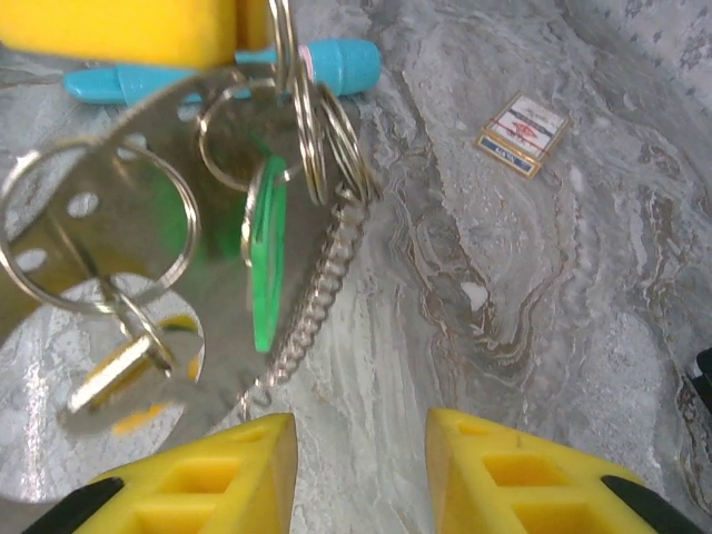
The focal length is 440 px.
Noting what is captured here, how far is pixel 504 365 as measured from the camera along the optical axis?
26.9 centimetres

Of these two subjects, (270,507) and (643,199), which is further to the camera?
(643,199)

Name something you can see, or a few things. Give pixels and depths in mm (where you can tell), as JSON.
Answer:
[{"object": "gold-coloured key", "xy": [112, 378]}, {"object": "teal pen", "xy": [323, 61], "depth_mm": 343}, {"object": "green-headed key", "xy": [267, 267]}]

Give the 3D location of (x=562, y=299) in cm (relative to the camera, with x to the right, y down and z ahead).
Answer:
(14.6, 2.3, 30.7)

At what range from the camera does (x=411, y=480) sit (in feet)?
0.728

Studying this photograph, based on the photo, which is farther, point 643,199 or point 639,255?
point 643,199

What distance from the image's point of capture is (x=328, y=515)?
0.205 m

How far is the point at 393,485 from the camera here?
0.717ft

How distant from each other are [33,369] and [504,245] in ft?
0.986

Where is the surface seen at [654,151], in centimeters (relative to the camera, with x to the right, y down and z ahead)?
(30.4, -11.8, 43.9)

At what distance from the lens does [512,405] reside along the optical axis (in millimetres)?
256

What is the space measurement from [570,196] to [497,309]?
15.0 centimetres

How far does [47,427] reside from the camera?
0.201m

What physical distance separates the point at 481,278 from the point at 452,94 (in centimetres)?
21.3

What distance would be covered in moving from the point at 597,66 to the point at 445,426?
1.915ft

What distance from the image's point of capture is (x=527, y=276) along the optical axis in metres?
0.313

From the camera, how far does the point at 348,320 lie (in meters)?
0.264

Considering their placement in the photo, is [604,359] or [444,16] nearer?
[604,359]
